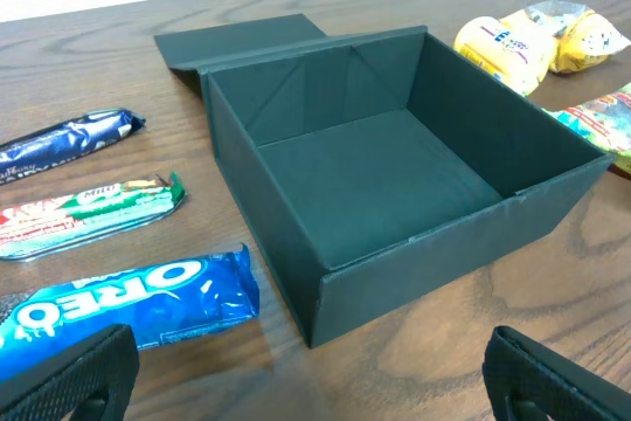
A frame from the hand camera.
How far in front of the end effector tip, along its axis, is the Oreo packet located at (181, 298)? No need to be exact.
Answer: About 3 in.
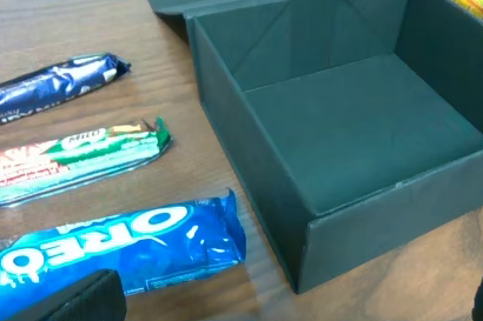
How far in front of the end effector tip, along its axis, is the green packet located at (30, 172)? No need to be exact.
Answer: About 5 in.
